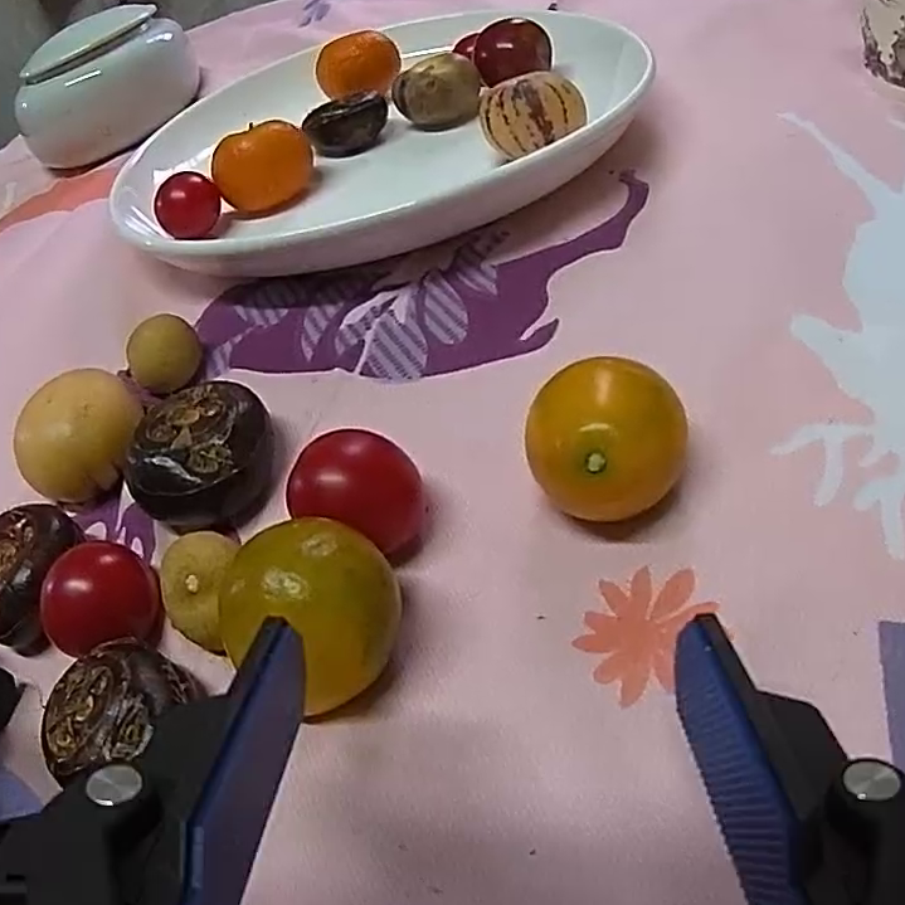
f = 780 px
Q1. If the image is split into two equal columns numbered 0 and 1 from the right, which holds the orange tomato at (x=606, y=428), column 0 or column 1?
Options: column 1 | column 0
A1. column 0

Q2. Which side of the image, left or right, is nearer to the orange tomato at (x=606, y=428)?
Options: right | left
A2. right

